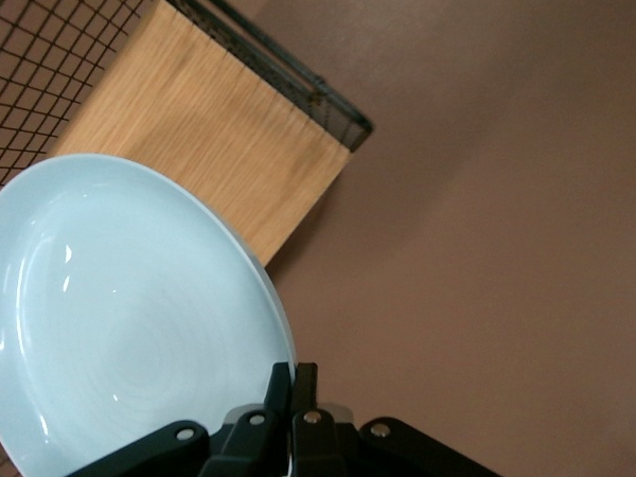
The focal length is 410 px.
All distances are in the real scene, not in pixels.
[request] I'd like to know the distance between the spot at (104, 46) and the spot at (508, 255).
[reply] Roughly 0.46 metres.
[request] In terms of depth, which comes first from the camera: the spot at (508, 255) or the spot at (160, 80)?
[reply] The spot at (160, 80).
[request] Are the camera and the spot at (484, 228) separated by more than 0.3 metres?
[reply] Yes.
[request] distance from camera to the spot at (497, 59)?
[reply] Roughly 0.40 metres.
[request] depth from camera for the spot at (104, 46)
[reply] Roughly 0.40 metres.
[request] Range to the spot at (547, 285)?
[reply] Roughly 0.43 metres.
